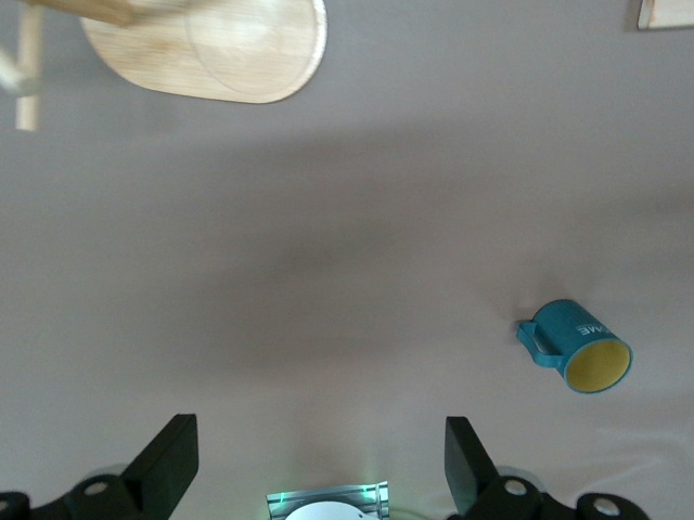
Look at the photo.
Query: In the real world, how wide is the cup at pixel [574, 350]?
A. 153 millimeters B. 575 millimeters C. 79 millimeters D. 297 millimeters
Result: C
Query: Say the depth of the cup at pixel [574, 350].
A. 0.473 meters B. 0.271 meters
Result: A
